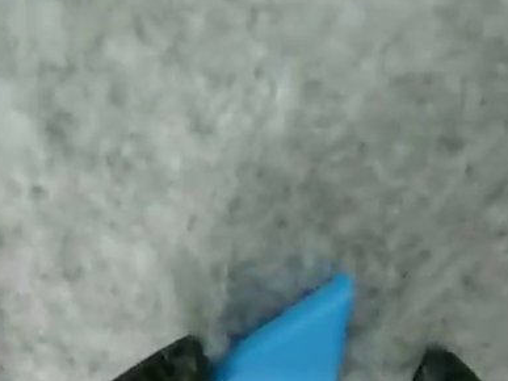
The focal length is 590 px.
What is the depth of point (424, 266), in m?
0.108
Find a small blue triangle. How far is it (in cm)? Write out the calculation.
Pixel: (286, 372)
Endpoints: (226, 355), (338, 377)
Apparent size = sqrt((338 - 226)^2 + (377 - 355)^2) = 114 px
True size ≈ 2.2 cm
Distance from the camera = focal length * true size / apparent size = 590 * 2.2 / 114 = 11.4 cm
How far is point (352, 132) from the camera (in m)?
0.098
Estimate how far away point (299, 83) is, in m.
0.095
